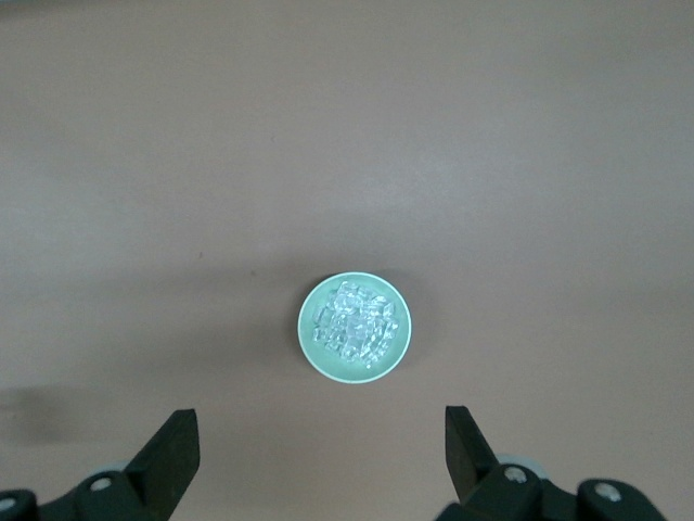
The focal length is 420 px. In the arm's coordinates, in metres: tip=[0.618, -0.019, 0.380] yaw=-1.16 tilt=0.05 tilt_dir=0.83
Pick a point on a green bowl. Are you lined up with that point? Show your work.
Green bowl: at (329, 364)
Going straight down, the gripper lands at: (344, 289)
Offset right in the image ≈ -0.019 m
Offset up in the image ≈ -0.090 m
Image right, in the arm's axes = (cos(yaw), sin(yaw)) = (cos(-1.16), sin(-1.16)) = (0.399, -0.917)
Image up, in the arm's axes = (-sin(yaw), cos(yaw)) = (0.917, 0.399)
Move = offset right · image right + offset up · image up = -0.019 · (0.399, -0.917) + (-0.090) · (0.917, 0.399) = (-0.090, -0.018) m
New position = tip + move = (0.618, -0.019) + (-0.090, -0.018) = (0.528, -0.037) m
Length of the move = √((-0.090)² + (-0.018)²) = 0.092 m
Lined up (within 0.02 m)? 0.092 ≥ 0.02, so no
